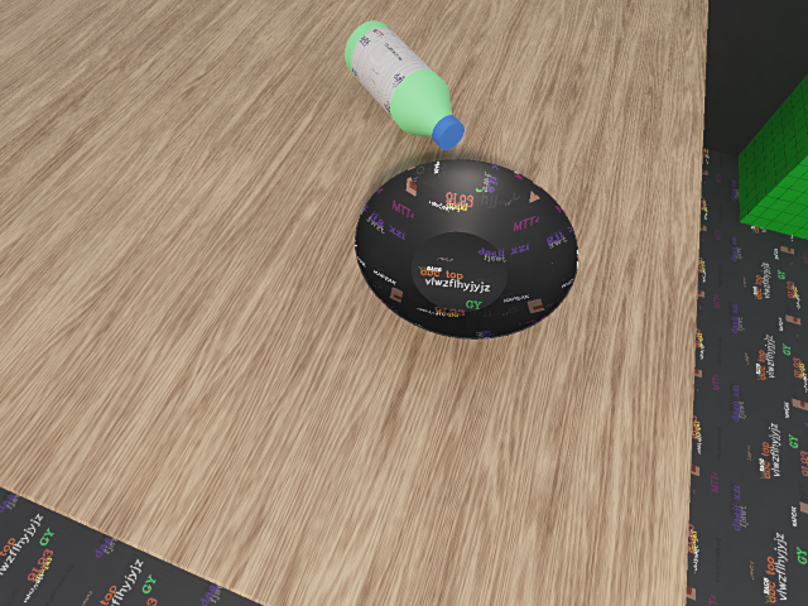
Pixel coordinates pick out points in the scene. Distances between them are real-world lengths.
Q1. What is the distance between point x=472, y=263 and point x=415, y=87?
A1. 0.182 m.

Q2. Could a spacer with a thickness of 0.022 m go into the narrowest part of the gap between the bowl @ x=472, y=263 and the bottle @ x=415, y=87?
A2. Yes.

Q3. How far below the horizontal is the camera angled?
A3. 60°.

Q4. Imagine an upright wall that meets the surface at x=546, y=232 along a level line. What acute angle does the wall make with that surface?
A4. 44°.

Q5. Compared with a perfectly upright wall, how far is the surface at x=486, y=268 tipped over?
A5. 90°.

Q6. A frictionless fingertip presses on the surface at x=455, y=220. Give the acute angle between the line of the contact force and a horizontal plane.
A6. 54°.

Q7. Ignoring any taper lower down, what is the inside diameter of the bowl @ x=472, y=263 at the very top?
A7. 0.175 m.

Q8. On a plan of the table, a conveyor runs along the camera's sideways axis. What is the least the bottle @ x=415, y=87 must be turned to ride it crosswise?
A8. 33°.

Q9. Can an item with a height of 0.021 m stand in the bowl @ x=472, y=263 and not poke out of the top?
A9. Yes.

